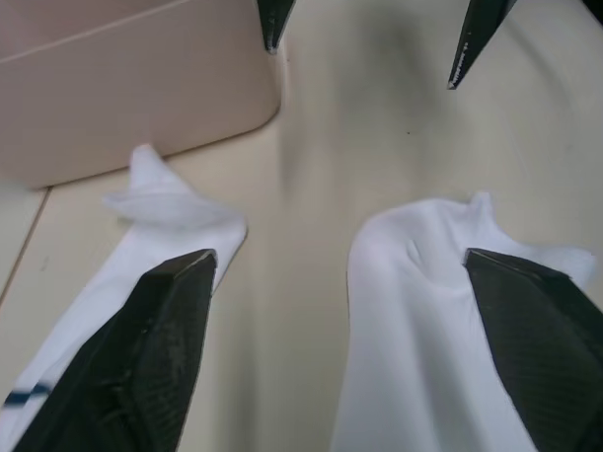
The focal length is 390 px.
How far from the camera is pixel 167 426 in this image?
0.067 metres

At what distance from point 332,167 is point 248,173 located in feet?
0.178

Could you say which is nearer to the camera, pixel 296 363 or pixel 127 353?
pixel 127 353

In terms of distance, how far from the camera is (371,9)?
315 mm

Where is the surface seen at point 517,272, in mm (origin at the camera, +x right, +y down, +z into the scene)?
(43, 9, 76)

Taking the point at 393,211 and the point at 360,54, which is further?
the point at 360,54

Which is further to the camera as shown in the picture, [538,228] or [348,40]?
[348,40]

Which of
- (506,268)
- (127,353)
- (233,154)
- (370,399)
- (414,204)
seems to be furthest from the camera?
(233,154)

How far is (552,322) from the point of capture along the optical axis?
0.217 feet

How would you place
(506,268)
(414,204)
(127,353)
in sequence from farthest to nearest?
(414,204) > (506,268) > (127,353)

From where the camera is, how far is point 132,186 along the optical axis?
0.249 metres

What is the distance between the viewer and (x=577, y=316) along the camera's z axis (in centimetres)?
6.3

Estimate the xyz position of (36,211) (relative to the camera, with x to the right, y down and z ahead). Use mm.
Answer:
(-197, -11, 288)

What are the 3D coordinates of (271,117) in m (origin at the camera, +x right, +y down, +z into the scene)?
(-0.021, -0.076, 0.273)

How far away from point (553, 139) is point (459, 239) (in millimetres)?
81

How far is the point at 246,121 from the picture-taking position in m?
0.257

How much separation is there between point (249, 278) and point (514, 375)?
0.146m

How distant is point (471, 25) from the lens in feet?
0.427

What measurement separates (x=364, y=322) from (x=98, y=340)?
13.3 cm

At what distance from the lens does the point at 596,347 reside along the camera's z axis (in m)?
0.058

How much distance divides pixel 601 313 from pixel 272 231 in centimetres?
16.9

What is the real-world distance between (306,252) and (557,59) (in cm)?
19.4

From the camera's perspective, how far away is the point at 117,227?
0.253 meters
